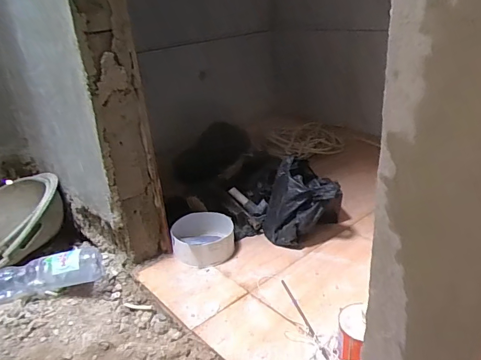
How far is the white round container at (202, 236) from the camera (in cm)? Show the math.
Edges: (171, 240), (234, 240)
True size ≈ 18.0 cm
Size in the image = 234 − 171 = 63 px
Focal length ≈ 400 px
Distance = focal length × true size ÷ size in the image = 400 × 18.0 ÷ 63 = 114.3 cm
